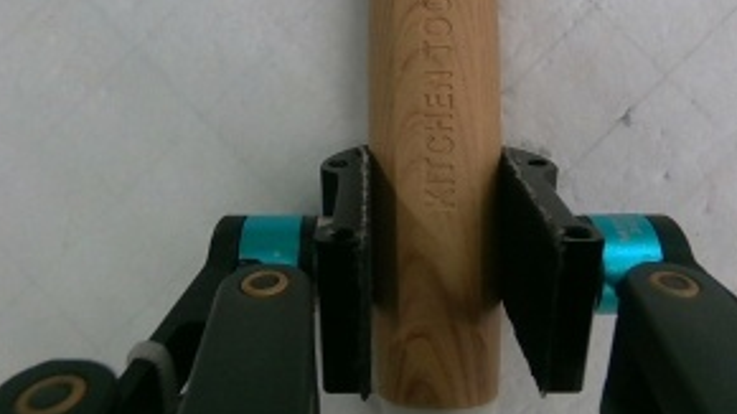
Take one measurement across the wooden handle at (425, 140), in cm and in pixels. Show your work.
True size ~ 2.0 cm
Endpoints: (369, 140), (499, 140)
Size in pixels = 499 - 369 = 130 px
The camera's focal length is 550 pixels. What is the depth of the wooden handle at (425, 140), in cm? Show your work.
Distance from the camera = focal length * true size / size in pixels = 550 * 2.0 / 130 = 8.5 cm
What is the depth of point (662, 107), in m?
0.107
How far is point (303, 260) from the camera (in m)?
0.073
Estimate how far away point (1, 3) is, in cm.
11.4
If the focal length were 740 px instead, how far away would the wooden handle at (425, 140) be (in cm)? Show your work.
Distance from the camera = focal length * true size / size in pixels = 740 * 2.0 / 130 = 11.4 cm
